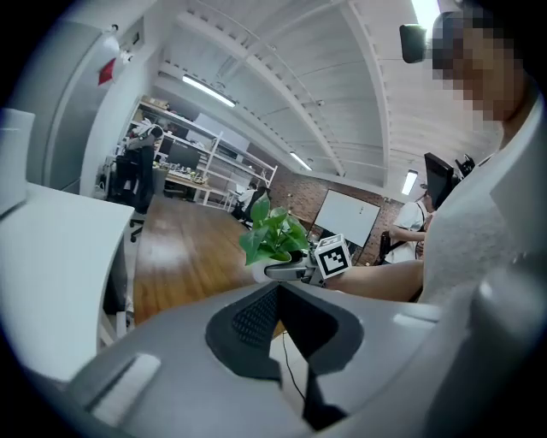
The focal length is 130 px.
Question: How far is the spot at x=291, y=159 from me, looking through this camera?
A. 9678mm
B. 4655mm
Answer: B

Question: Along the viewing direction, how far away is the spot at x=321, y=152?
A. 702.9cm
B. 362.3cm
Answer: B

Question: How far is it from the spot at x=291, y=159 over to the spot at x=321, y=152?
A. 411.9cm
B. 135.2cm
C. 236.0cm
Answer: B

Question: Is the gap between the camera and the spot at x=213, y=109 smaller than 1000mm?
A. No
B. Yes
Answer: A

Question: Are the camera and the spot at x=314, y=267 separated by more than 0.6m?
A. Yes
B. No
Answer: B

